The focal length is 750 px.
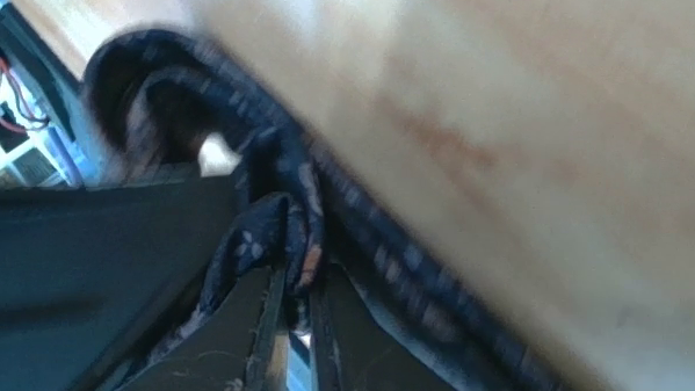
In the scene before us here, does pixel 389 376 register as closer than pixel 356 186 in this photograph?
Yes

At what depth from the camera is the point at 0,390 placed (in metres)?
0.121

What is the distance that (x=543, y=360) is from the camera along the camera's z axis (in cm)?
12.2

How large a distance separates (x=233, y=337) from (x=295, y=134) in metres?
0.055

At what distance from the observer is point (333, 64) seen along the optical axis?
0.115 meters

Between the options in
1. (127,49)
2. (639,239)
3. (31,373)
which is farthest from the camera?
(127,49)

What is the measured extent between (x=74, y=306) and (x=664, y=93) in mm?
101

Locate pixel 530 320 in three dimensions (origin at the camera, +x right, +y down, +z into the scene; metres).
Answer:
(0.028, 0.019, 0.117)

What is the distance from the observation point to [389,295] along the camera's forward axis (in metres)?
0.135

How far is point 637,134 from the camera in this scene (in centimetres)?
7.2

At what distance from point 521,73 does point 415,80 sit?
0.81 inches

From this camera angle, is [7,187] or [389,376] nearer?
[389,376]

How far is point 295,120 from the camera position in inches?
5.70

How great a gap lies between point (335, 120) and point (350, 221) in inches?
0.83

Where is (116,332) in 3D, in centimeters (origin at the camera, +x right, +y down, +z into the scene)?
(-4.0, 2.4, 12.8)

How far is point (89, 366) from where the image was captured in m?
0.125

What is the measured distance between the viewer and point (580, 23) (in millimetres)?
68

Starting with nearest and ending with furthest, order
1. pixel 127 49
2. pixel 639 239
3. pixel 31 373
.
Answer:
pixel 639 239 → pixel 31 373 → pixel 127 49

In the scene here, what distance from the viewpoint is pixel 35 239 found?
0.132 meters

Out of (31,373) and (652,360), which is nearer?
(652,360)

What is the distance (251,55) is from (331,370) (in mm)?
73

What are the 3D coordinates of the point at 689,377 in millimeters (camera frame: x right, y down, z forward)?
(40, 21, 91)

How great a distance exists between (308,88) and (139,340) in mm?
53
